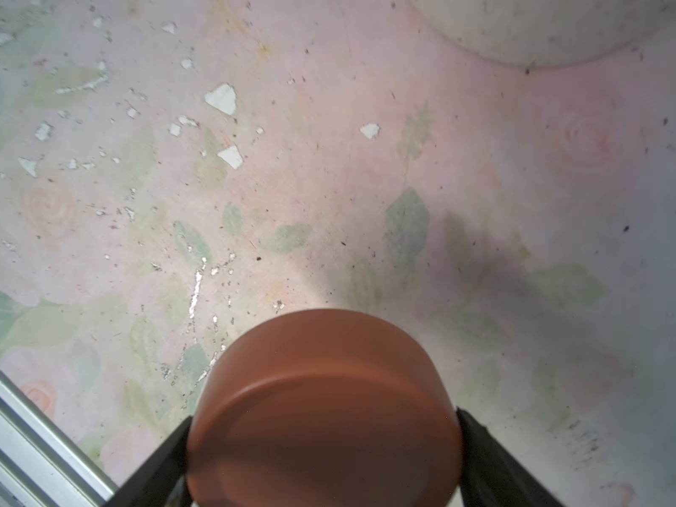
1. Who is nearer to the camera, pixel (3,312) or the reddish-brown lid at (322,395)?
The reddish-brown lid at (322,395).
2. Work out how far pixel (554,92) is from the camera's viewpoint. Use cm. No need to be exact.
20 cm.
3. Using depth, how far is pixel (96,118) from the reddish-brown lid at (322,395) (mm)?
238 mm.
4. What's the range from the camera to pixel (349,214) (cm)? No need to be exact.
20 cm.
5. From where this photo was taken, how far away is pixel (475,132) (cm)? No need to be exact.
20 cm.
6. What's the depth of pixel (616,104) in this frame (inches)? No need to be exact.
8 in.
